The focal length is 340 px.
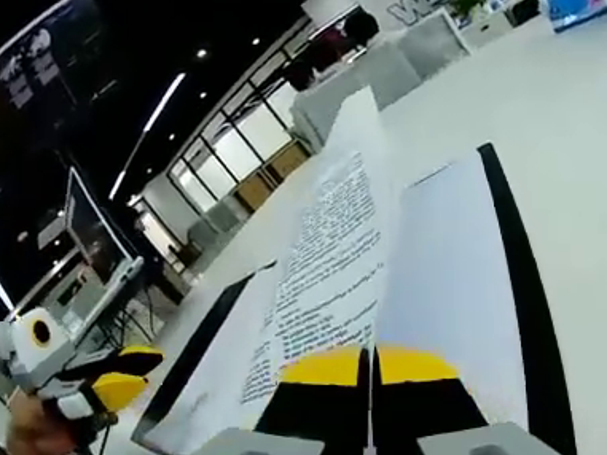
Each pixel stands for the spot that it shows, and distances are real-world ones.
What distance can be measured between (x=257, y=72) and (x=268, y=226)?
5489mm

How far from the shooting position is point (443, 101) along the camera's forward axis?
57.7cm

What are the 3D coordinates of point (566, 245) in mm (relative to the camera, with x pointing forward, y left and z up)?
(135, -134, -12)

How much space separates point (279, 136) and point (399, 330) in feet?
18.828

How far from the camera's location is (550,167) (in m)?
0.191

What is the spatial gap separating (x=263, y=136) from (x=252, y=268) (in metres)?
5.414

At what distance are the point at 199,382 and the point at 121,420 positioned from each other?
0.842 feet

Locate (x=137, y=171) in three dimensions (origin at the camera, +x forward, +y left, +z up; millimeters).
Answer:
(5538, 3055, 946)

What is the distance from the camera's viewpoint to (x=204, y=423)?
255 millimetres

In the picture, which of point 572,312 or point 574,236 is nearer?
point 572,312

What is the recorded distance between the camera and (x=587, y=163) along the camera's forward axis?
0.160 m

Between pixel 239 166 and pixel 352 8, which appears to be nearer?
pixel 352 8

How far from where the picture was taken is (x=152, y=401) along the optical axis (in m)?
0.401

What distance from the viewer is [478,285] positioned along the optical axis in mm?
165

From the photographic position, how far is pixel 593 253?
0.117 meters

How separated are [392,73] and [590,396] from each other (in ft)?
4.230

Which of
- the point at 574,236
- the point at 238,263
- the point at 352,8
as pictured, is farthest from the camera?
the point at 352,8

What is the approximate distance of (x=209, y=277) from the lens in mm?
798

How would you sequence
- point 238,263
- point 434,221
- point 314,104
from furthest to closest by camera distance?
point 314,104 > point 238,263 > point 434,221

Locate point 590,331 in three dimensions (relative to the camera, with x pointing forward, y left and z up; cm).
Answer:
(9.4, -11.1, -4.6)

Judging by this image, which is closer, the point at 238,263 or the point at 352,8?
the point at 238,263

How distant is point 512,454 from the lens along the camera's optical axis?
0.046m

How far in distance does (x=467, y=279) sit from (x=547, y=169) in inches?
4.25
